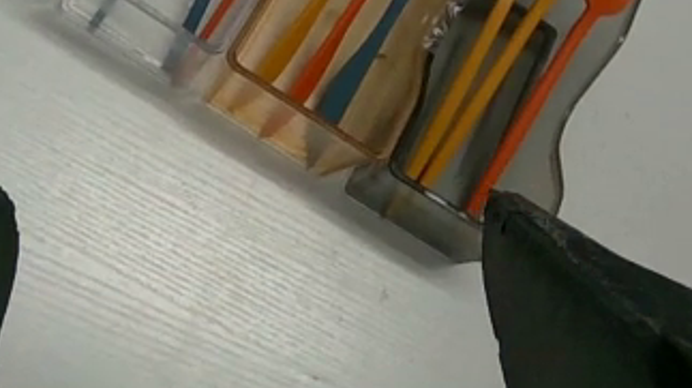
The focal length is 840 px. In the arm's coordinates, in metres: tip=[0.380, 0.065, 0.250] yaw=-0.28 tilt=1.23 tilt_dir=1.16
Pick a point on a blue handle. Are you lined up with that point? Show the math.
Blue handle: at (341, 91)
Spot straight below the gripper: (82, 317)
Gap right in the image ≈ 0.112 m
Gap up in the image ≈ 0.107 m
Image right, in the arm's axes = (cos(yaw), sin(yaw)) = (cos(-0.28), sin(-0.28)) = (0.961, -0.276)
Image up, in the arm's axes = (-sin(yaw), cos(yaw)) = (0.276, 0.961)
Move = gap right * image right + gap up * image up = 0.112 * (0.961, -0.276) + 0.107 * (0.276, 0.961) = (0.137, 0.072) m
New position = tip + move = (0.380, 0.065) + (0.137, 0.072) = (0.517, 0.137) m
Distance to move = sqrt(0.137^2 + 0.072^2) = 0.155 m
Lined up (within 0.02 m)? 0.155 >= 0.02, so no
